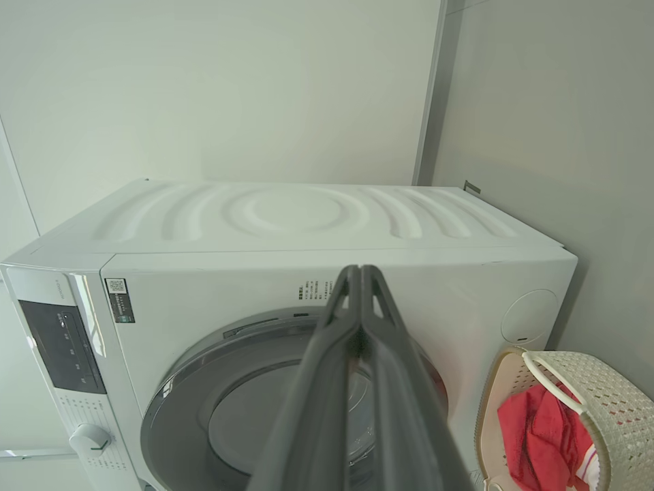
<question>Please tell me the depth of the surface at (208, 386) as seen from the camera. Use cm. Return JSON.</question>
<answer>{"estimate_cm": 44.0}</answer>
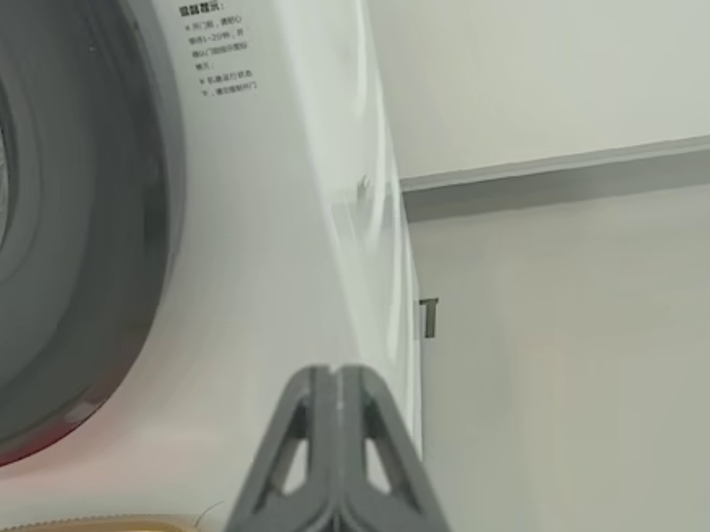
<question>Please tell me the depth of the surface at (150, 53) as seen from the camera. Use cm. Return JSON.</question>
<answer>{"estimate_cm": 38.8}</answer>
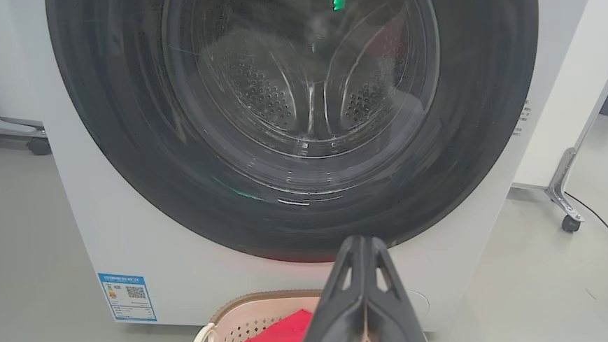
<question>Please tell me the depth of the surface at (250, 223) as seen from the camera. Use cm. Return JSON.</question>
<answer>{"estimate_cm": 42.1}</answer>
